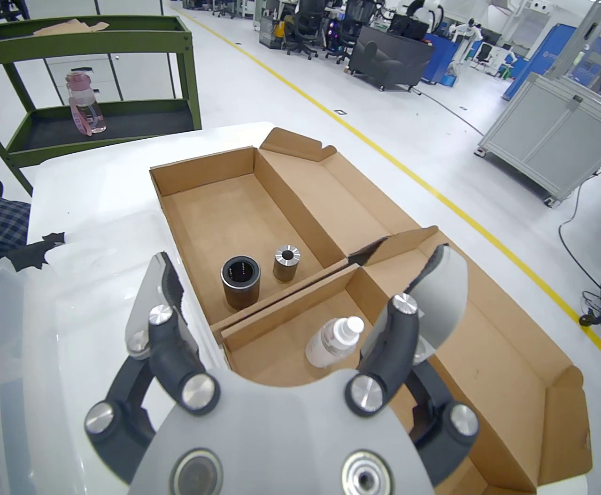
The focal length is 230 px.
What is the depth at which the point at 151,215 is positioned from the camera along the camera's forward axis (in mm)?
303

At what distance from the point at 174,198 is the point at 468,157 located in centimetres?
259.0

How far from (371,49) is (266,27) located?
2.073 meters

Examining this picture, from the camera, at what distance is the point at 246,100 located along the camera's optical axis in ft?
6.964

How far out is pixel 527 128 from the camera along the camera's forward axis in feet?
5.445

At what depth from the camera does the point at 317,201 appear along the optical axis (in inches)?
16.54

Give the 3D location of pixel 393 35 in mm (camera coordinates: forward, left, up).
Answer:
(2361, -1136, 2265)

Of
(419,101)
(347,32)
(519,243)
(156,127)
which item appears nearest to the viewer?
(156,127)

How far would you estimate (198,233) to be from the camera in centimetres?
40.3

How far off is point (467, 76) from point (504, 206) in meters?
4.346

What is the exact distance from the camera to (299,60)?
324.1cm

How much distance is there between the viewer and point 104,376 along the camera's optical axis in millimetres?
260

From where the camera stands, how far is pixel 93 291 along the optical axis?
319mm

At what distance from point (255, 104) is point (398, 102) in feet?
5.914

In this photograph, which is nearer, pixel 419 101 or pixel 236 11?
pixel 419 101

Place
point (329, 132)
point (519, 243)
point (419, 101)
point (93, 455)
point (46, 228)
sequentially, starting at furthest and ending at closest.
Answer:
point (419, 101)
point (329, 132)
point (519, 243)
point (46, 228)
point (93, 455)

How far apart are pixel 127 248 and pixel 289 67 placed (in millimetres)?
3488

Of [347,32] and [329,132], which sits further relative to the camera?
[347,32]

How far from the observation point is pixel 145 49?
0.593 metres

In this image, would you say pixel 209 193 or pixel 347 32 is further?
pixel 347 32

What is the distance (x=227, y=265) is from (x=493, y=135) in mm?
2636

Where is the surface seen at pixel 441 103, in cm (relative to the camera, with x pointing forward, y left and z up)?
(289.9, -201.6, 181.4)

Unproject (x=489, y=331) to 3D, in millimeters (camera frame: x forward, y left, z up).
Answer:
(349, -328, -159)
